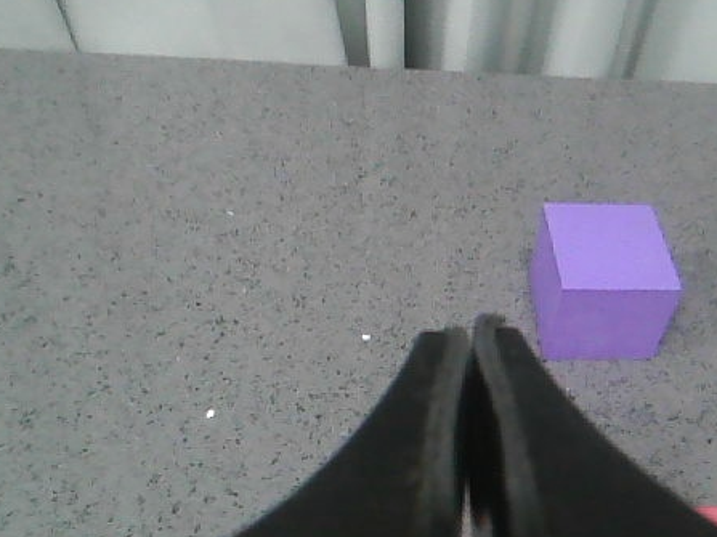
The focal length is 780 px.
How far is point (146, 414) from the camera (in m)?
0.381
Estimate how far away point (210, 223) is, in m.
0.474
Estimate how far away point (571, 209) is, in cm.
42.6
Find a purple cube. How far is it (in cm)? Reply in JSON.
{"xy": [603, 274], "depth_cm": 39.0}
